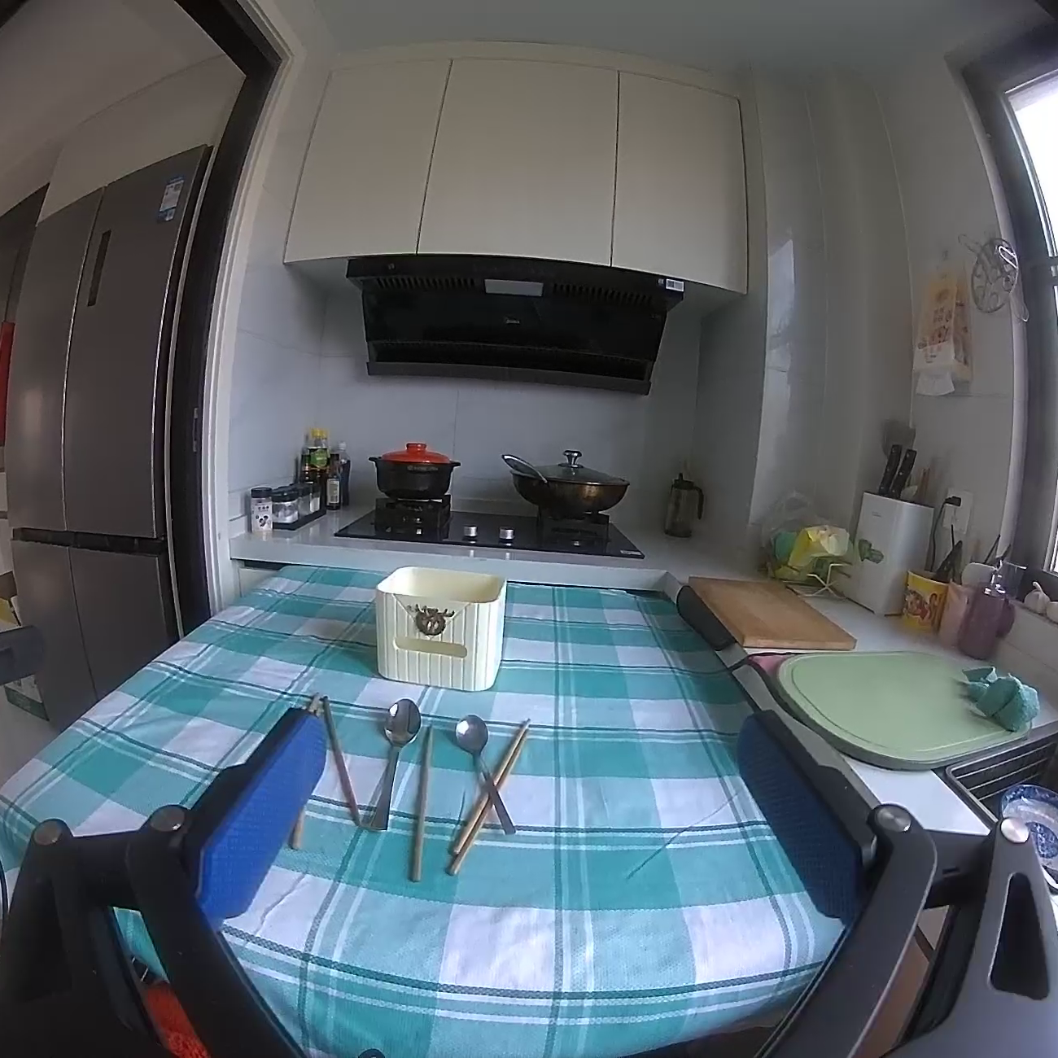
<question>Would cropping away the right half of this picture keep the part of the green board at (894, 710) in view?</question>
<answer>no</answer>
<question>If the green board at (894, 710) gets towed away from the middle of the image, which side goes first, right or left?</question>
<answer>right</answer>
